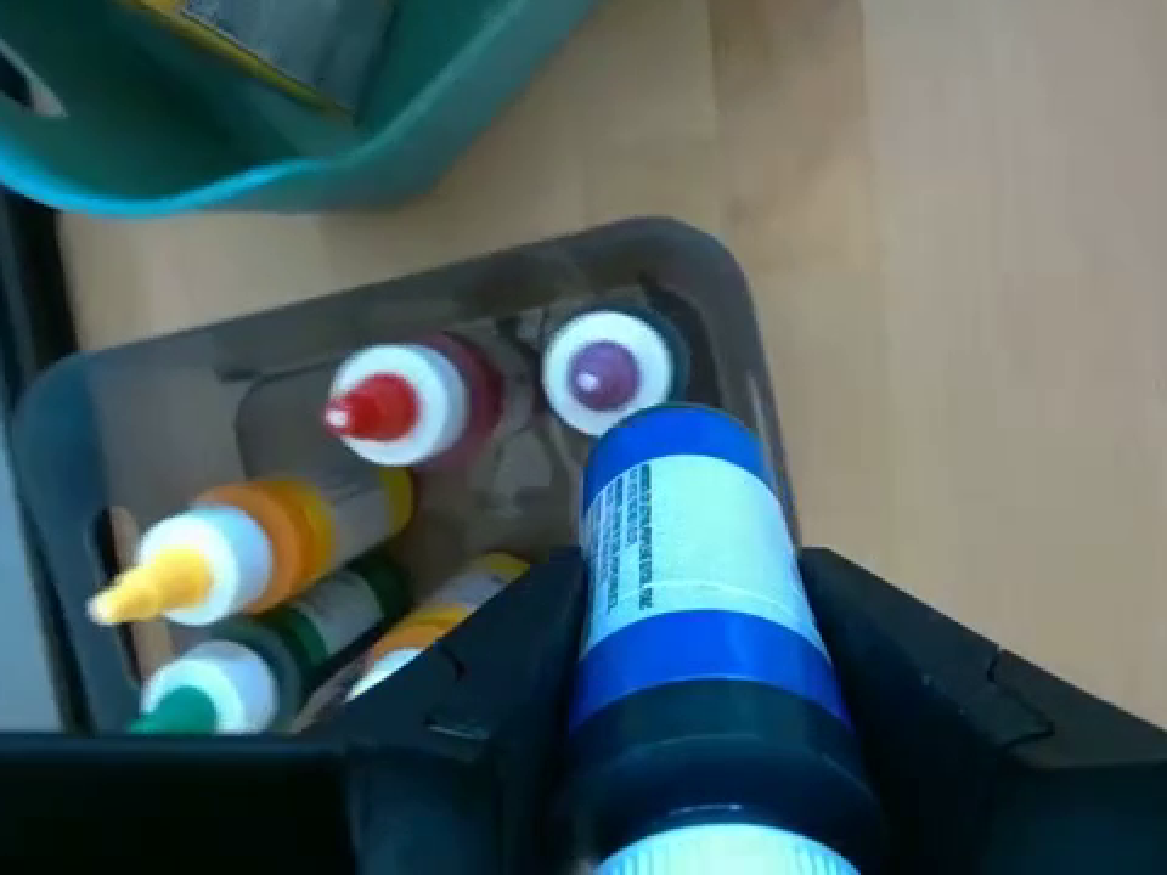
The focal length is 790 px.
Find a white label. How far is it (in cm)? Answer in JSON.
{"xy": [686, 538], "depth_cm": 9.3}
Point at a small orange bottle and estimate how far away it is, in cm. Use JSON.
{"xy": [237, 555], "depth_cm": 18.8}
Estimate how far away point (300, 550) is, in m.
0.20
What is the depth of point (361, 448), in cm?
17.8
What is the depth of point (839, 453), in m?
0.27
